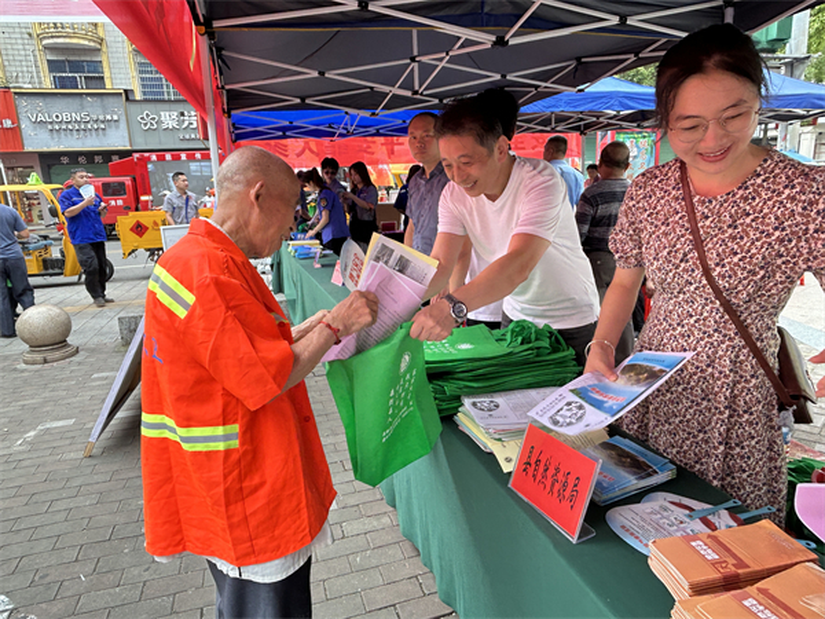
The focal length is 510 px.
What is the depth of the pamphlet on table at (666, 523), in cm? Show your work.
Edges: (606, 514), (742, 522)
Actual size ≈ 25.8 cm
Apparent size = sqrt((742 - 606)^2 + (522 - 514)^2) = 136 px
Depth = focal length * actual size / apparent size = 510 * 25.8 / 136 = 96.8 cm
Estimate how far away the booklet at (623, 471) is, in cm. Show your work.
Edges: (592, 499), (675, 466)
Actual size ≈ 19.7 cm
Apparent size = sqrt((675 - 592)^2 + (499 - 466)^2) = 89 px
Depth = focal length * actual size / apparent size = 510 * 19.7 / 89 = 112.9 cm
